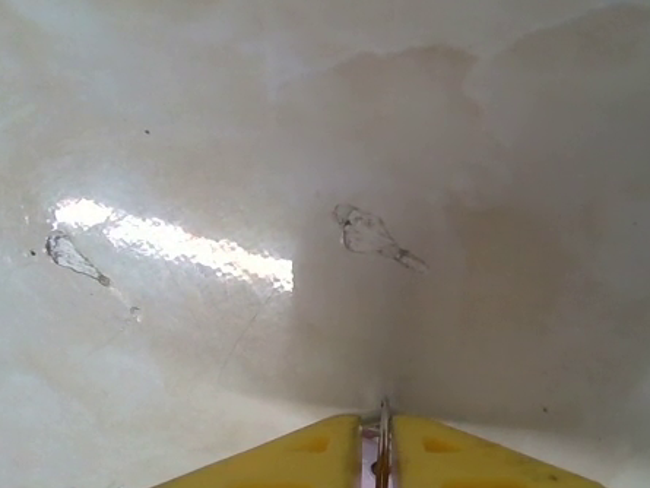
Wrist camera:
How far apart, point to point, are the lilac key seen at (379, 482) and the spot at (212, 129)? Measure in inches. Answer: In the real scene, the lilac key seen at (379, 482) and the spot at (212, 129) are separated by 2.6 inches, point to point.
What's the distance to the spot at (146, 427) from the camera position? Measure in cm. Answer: The spot at (146, 427) sits 11.4 centimeters from the camera.
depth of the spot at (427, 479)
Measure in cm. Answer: The distance from the camera to the spot at (427, 479) is 6.9 centimeters.
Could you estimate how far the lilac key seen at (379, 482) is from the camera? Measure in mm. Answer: Seen from the camera, the lilac key seen at (379, 482) lies at a depth of 103 millimeters.
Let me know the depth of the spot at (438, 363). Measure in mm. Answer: The estimated depth of the spot at (438, 363) from the camera is 96 millimeters.
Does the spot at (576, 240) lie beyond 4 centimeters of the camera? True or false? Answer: true
